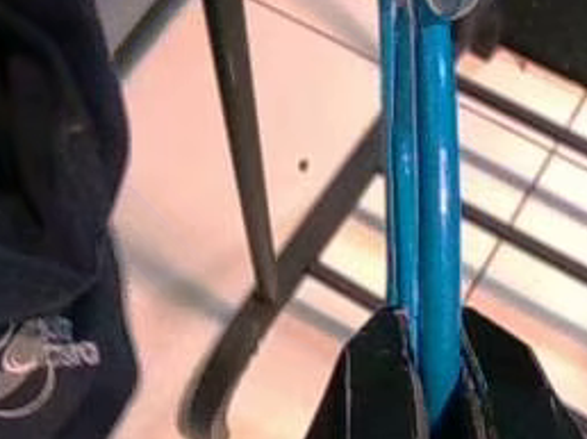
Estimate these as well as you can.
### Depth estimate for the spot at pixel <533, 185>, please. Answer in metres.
0.890 metres

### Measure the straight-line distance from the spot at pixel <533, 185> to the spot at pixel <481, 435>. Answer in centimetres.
84.3 centimetres

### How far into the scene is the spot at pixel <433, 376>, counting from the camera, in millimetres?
85 millimetres

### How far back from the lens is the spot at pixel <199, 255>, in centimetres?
87.2 centimetres

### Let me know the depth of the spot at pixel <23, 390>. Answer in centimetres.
41.2 centimetres

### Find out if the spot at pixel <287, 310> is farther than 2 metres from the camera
nope

